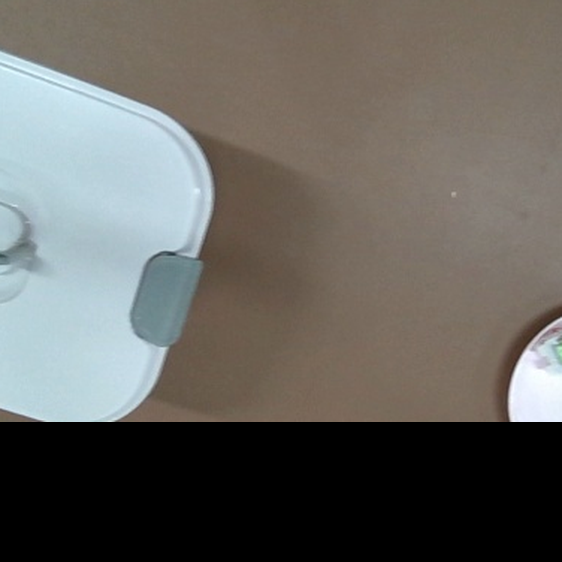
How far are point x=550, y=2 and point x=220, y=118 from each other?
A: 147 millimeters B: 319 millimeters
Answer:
B
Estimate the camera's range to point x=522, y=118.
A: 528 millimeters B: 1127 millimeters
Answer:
A
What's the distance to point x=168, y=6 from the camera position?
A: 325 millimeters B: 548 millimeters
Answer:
B
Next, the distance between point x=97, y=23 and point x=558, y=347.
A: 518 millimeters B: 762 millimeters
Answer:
A
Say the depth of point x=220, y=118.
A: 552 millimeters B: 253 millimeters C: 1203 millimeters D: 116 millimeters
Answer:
A
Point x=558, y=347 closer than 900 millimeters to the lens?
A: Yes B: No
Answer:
A
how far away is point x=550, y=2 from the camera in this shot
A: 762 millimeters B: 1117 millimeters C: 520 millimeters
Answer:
C
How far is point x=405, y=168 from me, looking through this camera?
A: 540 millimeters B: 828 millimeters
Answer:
A
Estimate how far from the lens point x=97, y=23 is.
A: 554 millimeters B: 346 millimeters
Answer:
A
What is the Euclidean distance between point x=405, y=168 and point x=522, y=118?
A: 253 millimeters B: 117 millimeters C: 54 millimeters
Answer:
B
